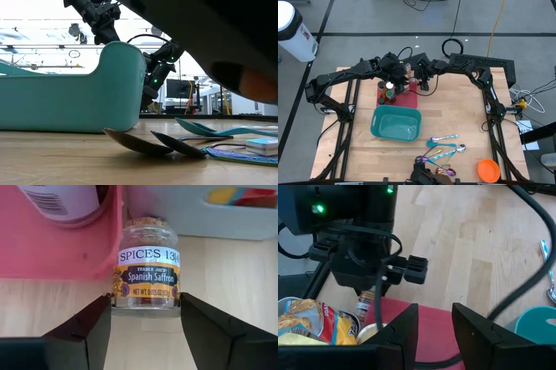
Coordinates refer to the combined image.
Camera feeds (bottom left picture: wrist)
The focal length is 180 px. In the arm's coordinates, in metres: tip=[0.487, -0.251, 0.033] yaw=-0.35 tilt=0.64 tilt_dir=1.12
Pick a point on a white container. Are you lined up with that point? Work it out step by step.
White container: pixel (55, 191)
Where the gripper would land if lowered straight down: (145, 299)
Error right in the image ≈ -0.048 m
Error up in the image ≈ 0.049 m
Image right, in the arm's axes = (cos(yaw), sin(yaw)) = (cos(-0.35), sin(-0.35)) = (0.939, -0.343)
Image up, in the arm's axes = (-sin(yaw), cos(yaw)) = (0.343, 0.939)
Move = error right × image right + error up × image up = -0.048 × (0.939, -0.343) + 0.049 × (0.343, 0.939) = (-0.028, 0.062) m
New position = tip + move = (0.487, -0.251) + (-0.028, 0.062) = (0.459, -0.189) m
Distance to move = √((-0.028)² + 0.062²) = 0.068 m
Lined up (within 0.02 m)? 0.068 ≥ 0.02, so no
